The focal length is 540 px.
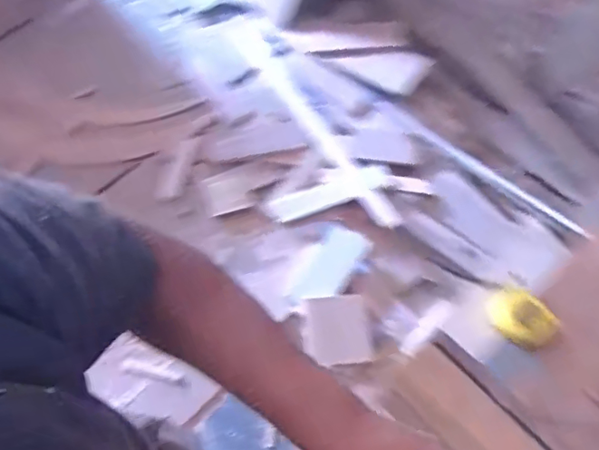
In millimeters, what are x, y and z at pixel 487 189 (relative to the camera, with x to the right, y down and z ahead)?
(541, -103, 1580)

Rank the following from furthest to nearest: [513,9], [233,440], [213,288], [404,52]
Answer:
[404,52] > [513,9] > [233,440] > [213,288]

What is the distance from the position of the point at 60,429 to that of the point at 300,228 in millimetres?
1213

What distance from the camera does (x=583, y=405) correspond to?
2.319 ft

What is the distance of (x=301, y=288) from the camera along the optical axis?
1.445 metres

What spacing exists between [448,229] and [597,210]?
0.534 m

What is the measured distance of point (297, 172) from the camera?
156.1 centimetres

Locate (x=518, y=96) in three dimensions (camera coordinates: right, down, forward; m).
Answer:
(0.648, -0.380, 1.631)

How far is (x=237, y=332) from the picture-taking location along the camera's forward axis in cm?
38.9

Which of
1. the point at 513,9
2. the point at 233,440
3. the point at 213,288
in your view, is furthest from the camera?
the point at 513,9

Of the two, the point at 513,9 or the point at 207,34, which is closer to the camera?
the point at 513,9

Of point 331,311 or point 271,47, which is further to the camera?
point 271,47

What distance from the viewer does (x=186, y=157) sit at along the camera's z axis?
5.219 ft

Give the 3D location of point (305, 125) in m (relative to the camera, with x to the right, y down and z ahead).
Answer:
(0.019, -0.308, 1.683)

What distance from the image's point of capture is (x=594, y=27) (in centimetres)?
146.8

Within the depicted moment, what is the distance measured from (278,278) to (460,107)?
2.609 ft

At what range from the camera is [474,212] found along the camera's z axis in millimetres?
1579

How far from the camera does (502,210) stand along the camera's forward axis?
1.569 metres

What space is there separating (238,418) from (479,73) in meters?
1.203

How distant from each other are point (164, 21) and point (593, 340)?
1.525 metres

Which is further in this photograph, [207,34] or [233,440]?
[207,34]

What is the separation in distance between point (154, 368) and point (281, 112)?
840 mm

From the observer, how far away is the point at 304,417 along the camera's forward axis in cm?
37.5
